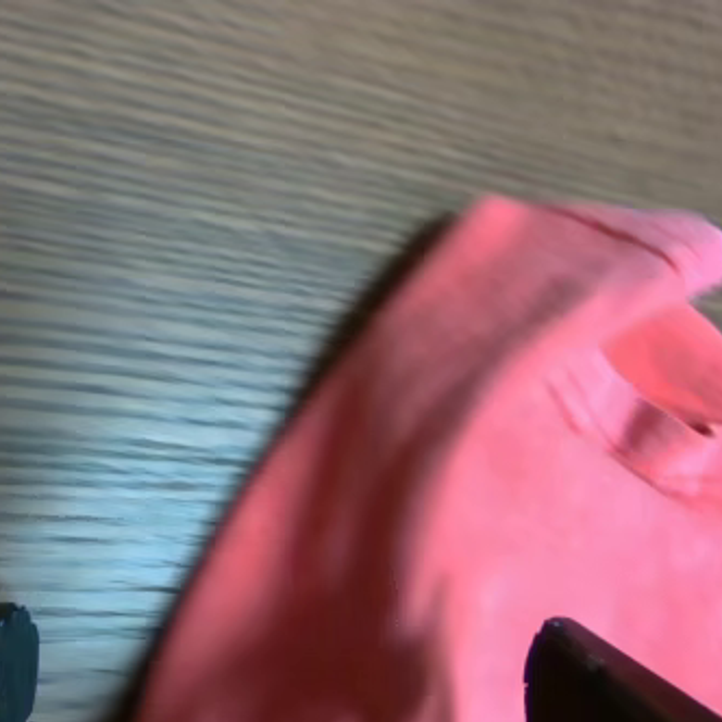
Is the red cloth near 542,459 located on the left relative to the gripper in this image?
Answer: Nope.
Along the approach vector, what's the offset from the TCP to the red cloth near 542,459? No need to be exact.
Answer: 4 centimeters.
